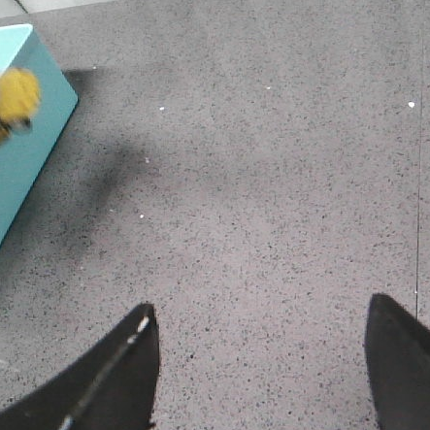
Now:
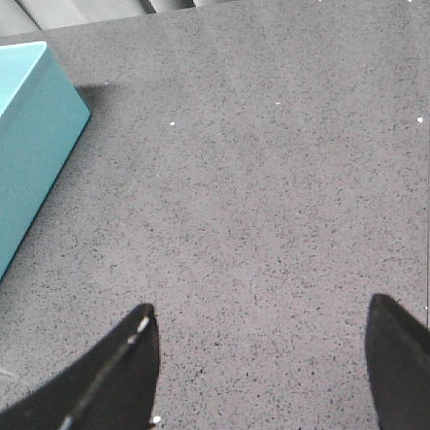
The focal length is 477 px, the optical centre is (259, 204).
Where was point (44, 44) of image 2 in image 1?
[29, 27]
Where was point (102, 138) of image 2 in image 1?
[90, 123]
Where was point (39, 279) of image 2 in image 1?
[27, 265]
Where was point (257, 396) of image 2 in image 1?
[248, 380]
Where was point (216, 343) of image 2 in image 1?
[207, 328]
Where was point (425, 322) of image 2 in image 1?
[414, 306]
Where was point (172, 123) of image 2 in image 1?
[161, 108]
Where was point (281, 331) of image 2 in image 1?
[271, 316]
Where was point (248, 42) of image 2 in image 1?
[239, 25]
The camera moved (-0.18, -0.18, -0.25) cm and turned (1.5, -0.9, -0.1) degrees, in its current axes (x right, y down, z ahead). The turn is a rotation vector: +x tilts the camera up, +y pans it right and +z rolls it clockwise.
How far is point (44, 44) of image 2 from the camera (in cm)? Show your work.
Same point in image 1: (29, 27)
Lens distortion: small
With the camera's turn undone = (29, 27) rotated by (-1.5, 0.9, 0.1) degrees = (41, 42)
Shift in x = 41 - 44 = -3 px, too small to triangulate
Depth ≈ 51.6 cm
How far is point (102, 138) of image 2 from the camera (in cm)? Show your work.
Same point in image 1: (90, 123)
Lens distortion: small
With the camera's turn undone = (90, 123) rotated by (-1.5, 0.9, 0.1) degrees = (99, 136)
Shift in x = 99 - 102 = -3 px, too small to triangulate
Depth ≈ 56.6 cm
